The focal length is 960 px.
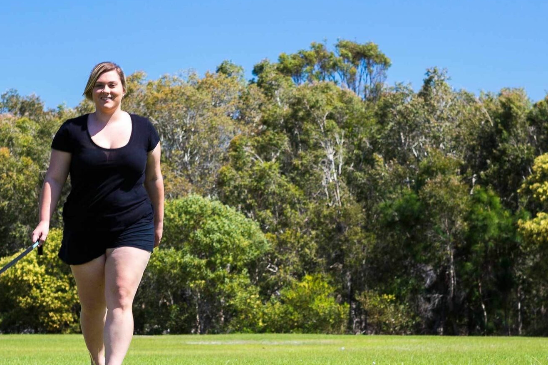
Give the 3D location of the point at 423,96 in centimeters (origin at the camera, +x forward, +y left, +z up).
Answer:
(4511, -700, 404)

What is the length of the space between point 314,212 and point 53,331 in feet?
39.6

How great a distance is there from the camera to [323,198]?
4246cm

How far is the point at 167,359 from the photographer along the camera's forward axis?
12.7 m

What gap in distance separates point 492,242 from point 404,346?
2034cm

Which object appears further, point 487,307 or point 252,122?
point 252,122

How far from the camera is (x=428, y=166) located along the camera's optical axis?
4033cm

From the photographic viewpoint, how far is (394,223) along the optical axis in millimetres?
40390

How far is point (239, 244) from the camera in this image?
37.3m

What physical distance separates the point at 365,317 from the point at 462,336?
11.3 m

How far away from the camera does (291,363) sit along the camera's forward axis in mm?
11232

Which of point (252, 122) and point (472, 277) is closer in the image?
point (472, 277)

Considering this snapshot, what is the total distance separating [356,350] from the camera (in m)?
16.9

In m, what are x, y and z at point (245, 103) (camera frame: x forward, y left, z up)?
(48.32, 1.44, 3.95)

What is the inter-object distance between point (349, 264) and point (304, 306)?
175 inches

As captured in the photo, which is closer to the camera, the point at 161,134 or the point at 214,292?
the point at 214,292

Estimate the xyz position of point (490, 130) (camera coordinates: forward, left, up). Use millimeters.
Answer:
(42288, -9526, 2275)

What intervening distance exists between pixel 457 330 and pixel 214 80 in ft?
53.6

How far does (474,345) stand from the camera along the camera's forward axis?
1969cm

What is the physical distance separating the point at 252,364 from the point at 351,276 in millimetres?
30349

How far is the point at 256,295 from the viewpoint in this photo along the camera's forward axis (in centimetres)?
3803
